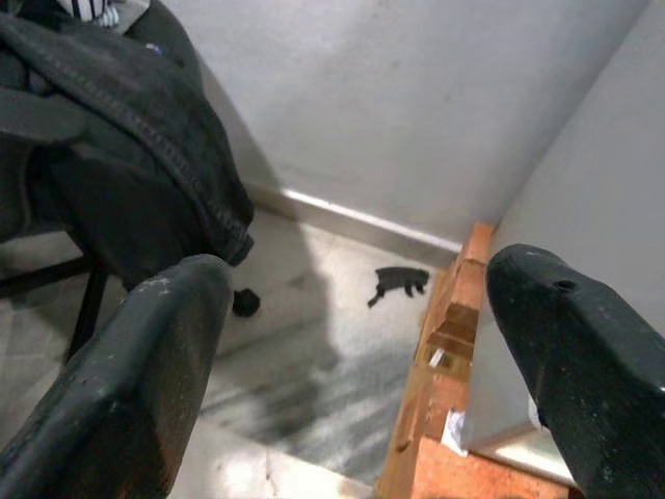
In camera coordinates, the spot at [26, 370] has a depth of 783 millimeters.
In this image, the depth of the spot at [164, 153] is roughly 431 millimeters.
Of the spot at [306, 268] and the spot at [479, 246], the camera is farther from the spot at [306, 268].
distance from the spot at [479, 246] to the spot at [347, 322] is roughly 301 millimeters
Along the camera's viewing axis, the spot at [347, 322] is 870 millimeters out.
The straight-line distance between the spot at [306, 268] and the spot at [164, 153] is 522 millimeters.
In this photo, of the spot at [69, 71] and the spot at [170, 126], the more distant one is the spot at [170, 126].
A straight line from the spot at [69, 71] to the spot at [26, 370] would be 644 millimeters long.
